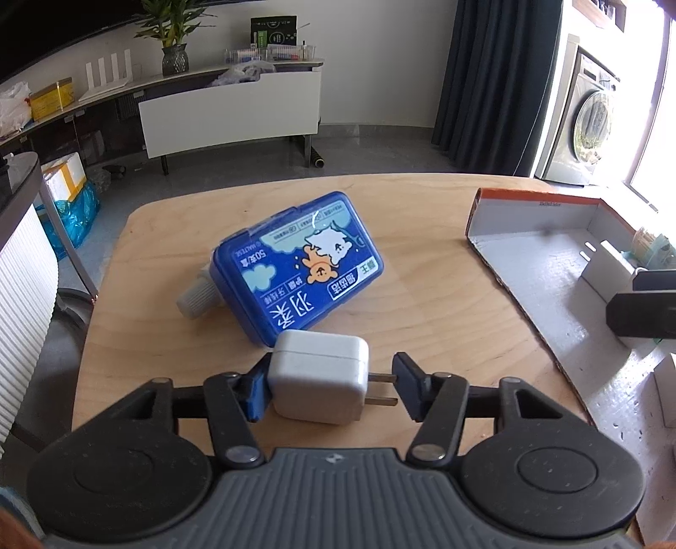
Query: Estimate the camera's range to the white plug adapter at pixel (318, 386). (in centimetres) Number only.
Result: 11.1
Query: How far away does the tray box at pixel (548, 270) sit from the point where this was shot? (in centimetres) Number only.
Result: 23.0
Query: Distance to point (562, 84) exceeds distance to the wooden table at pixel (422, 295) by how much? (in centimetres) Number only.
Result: 78.6
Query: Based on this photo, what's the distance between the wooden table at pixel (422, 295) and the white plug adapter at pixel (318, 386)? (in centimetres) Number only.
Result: 11.6
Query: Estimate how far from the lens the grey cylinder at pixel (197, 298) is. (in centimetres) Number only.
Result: 16.5
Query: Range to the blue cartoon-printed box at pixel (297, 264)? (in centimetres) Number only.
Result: 15.4
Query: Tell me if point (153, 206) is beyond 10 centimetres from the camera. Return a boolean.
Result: true
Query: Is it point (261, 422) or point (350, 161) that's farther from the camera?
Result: point (350, 161)
